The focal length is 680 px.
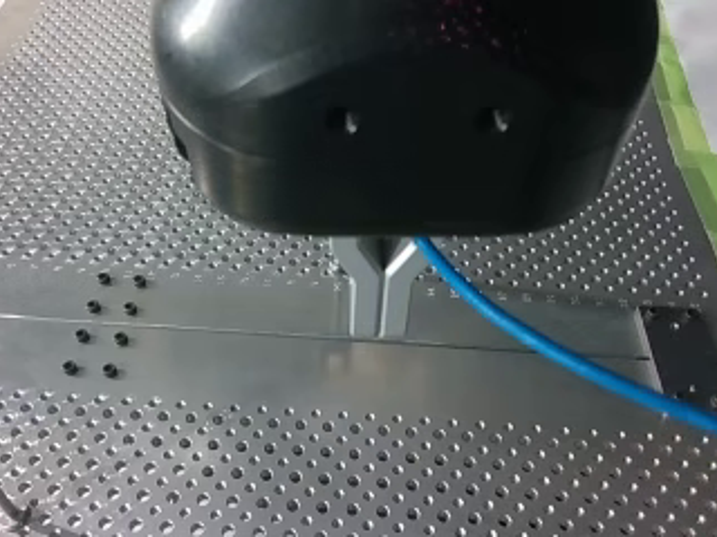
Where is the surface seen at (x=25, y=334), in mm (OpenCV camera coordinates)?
(-262, 52, 527)

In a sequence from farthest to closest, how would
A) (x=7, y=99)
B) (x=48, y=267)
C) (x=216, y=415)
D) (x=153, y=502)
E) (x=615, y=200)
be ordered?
(x=7, y=99)
(x=615, y=200)
(x=48, y=267)
(x=216, y=415)
(x=153, y=502)

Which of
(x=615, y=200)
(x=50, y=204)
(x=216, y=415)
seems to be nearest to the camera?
(x=216, y=415)

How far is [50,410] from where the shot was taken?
0.484 m

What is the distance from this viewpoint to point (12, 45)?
0.798 meters

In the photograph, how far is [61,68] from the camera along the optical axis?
77.2 cm

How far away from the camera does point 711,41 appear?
0.882m

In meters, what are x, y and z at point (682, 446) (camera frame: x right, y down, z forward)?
(0.230, 0.127, 0.493)

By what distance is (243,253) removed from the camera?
0.596 m

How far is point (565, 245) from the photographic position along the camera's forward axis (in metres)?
0.625

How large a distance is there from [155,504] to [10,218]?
32.1 cm

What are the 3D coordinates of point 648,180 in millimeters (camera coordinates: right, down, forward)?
(285, -87, 689)

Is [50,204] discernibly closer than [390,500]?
No

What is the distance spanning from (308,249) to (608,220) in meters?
0.282

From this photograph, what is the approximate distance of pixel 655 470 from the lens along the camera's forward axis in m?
0.479

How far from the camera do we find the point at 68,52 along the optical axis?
0.794 metres

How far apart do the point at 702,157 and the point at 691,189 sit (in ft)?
0.182

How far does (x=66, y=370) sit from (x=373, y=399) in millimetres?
232

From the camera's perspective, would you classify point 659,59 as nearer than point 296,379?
No

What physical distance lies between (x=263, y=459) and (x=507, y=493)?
16.8 centimetres

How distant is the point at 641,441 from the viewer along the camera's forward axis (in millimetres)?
494

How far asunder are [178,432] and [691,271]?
0.453m

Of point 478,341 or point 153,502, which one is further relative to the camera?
point 478,341
